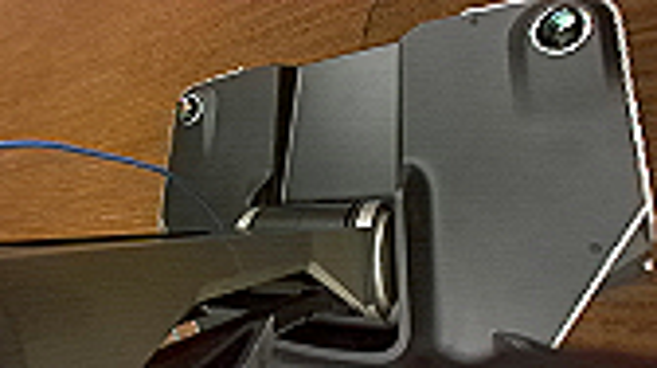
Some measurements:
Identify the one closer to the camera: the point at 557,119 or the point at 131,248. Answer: point at 131,248
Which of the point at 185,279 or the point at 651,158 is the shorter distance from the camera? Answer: point at 185,279
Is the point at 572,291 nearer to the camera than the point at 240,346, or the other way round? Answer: point at 240,346
